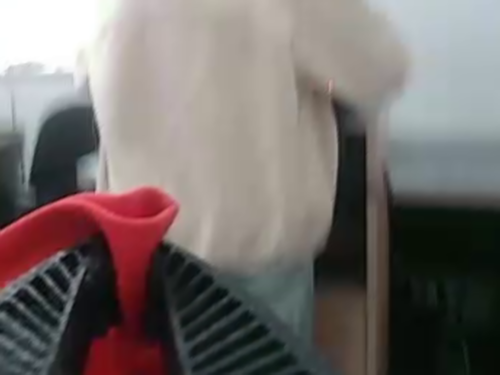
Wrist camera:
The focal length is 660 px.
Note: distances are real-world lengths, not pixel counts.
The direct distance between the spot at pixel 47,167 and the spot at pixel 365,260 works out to 1.05 metres.
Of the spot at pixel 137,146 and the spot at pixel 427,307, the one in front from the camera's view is the spot at pixel 137,146.
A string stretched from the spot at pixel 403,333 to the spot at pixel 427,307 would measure 0.11 metres.
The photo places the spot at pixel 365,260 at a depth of 1.37 metres.
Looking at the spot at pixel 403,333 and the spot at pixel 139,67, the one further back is the spot at pixel 403,333.
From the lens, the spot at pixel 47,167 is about 1.97 metres away.
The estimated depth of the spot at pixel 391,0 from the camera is 1.86 metres.
